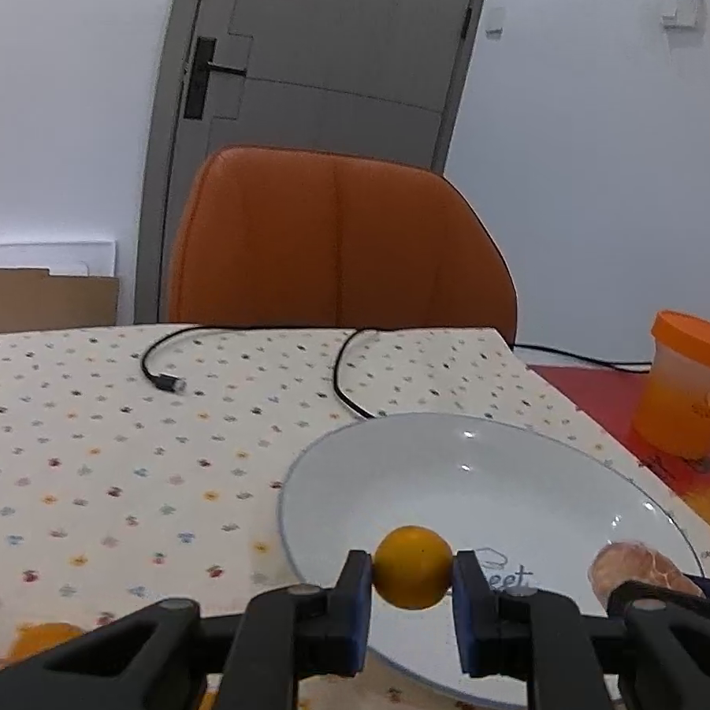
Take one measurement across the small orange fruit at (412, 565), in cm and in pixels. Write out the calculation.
Actual size ≈ 2.1 cm
Edges: (412, 526), (412, 610)
Apparent size = 610 - 526 = 84 px
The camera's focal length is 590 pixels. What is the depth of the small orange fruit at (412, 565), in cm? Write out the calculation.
Depth = focal length * actual size / apparent size = 590 * 2.1 / 84 = 14.8 cm
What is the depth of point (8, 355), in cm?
38.0
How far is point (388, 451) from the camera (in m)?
0.323
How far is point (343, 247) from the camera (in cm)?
71.2
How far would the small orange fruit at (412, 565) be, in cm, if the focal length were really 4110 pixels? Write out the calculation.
Depth = focal length * actual size / apparent size = 4110 * 2.1 / 84 = 102.8 cm
